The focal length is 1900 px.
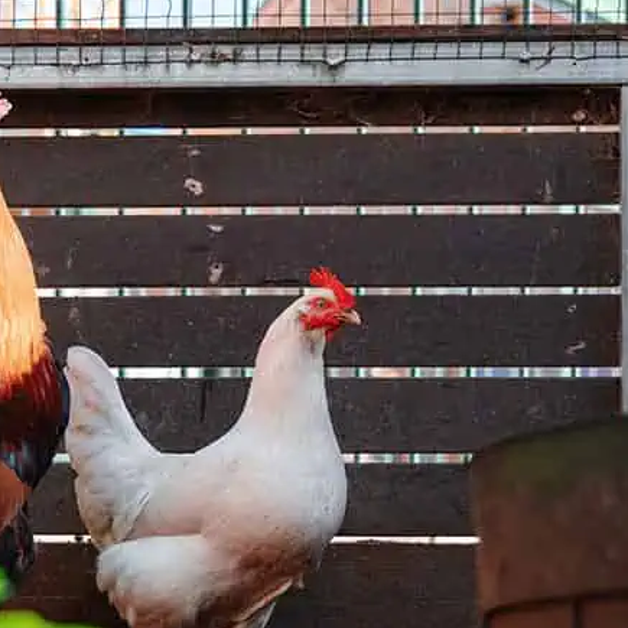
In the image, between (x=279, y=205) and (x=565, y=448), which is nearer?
(x=565, y=448)

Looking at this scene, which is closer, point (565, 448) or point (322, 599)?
point (565, 448)

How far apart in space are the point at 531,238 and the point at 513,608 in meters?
2.73

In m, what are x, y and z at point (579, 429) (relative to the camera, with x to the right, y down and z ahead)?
(0.31, 0.13, 2.18)

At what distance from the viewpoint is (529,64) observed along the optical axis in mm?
4830

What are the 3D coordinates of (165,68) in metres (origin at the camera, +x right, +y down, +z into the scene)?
(-0.38, -0.62, 4.84)

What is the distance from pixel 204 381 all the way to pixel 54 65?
0.89 metres

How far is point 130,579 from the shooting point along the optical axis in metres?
4.48

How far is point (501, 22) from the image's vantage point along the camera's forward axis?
4.87m

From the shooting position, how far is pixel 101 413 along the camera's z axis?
4.65 metres

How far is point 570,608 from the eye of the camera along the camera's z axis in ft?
7.04

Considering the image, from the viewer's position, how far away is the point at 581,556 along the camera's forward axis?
2144mm

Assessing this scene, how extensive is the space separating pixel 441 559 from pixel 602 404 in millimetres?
566

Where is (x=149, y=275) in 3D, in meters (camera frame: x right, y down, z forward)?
(-0.43, -0.10, 4.92)

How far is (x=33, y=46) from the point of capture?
4.85 metres

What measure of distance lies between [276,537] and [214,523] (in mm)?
160

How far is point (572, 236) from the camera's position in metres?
4.89

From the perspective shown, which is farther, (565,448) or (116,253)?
(116,253)

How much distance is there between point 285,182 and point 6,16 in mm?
824

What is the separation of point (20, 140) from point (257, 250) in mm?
678

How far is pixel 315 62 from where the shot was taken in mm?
4834
